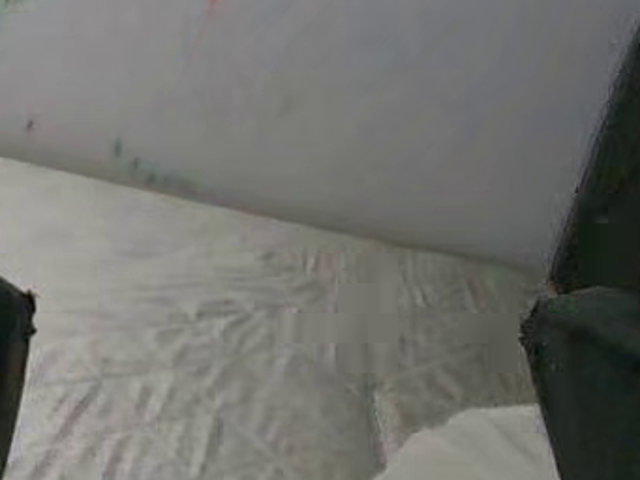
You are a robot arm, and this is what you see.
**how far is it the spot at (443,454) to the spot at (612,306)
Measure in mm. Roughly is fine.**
606mm

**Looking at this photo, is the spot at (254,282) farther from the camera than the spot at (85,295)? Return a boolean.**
True

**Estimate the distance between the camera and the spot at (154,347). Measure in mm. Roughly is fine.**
901mm

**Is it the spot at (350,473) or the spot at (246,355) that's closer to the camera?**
The spot at (350,473)

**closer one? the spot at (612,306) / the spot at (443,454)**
The spot at (612,306)

